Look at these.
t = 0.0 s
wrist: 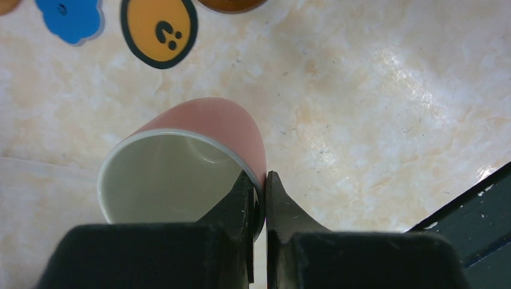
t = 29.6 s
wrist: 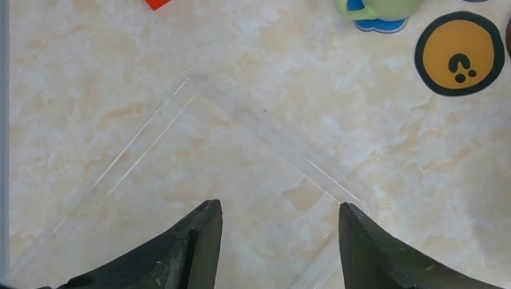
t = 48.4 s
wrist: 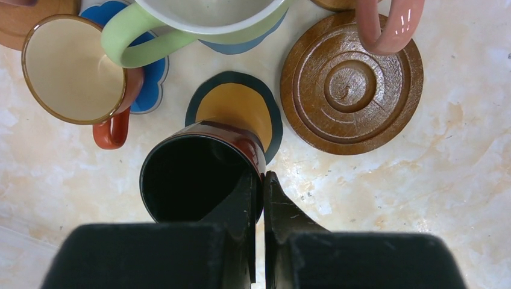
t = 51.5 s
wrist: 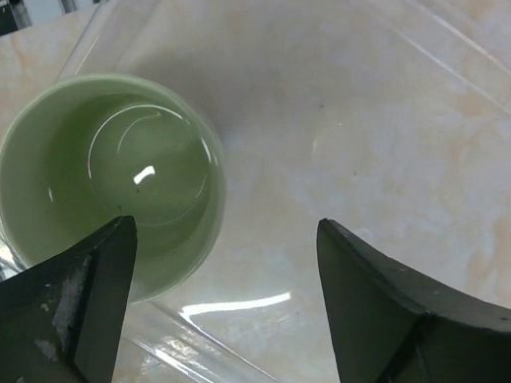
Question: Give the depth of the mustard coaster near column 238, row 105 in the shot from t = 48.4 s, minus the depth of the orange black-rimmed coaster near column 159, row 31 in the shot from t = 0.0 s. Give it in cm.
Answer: -5.2 centimeters

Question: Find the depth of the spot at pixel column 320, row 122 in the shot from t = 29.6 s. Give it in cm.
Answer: about 38.2 centimeters

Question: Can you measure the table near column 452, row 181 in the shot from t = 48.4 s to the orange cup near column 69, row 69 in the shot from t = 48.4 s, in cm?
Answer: about 30.7 centimeters

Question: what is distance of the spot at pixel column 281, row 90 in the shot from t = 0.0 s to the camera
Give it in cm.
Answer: about 27.0 centimeters

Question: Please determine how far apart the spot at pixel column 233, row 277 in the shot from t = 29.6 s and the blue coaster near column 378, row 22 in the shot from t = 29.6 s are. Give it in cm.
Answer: about 29.5 centimeters

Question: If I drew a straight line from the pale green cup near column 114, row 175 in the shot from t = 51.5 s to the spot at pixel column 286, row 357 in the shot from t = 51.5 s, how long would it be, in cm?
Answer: about 15.1 centimeters

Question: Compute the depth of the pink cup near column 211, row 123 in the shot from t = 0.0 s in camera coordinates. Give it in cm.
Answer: about 12.8 centimeters

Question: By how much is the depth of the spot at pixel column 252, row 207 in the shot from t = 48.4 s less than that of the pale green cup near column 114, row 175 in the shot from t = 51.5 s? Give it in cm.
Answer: 13.9 centimeters

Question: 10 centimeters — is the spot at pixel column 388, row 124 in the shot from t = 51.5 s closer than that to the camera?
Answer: no

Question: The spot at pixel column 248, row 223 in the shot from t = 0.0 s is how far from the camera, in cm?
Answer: about 7.7 centimeters

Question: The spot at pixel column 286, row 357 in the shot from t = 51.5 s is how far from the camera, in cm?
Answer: about 26.5 centimeters

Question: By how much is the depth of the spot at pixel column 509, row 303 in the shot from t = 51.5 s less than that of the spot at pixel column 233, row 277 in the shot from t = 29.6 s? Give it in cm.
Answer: 9.2 centimeters

